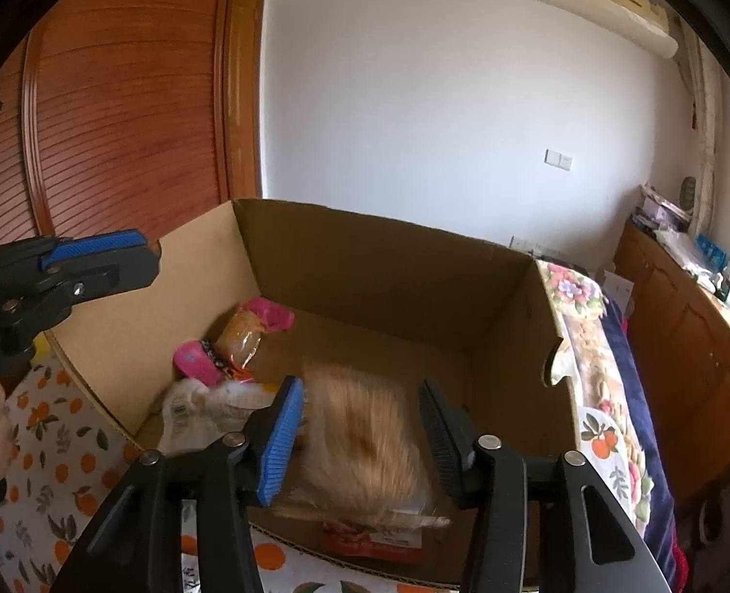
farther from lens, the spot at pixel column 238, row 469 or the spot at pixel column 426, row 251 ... The spot at pixel column 426, row 251.
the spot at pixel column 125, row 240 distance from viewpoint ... 11 cm.
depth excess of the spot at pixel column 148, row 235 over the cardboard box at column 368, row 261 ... 45 cm.
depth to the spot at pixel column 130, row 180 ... 60 cm.
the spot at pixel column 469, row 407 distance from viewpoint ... 24 cm.
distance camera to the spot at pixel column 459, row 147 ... 153 cm.
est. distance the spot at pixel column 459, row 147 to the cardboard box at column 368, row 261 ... 161 cm.
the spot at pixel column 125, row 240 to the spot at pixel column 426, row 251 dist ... 22 cm.
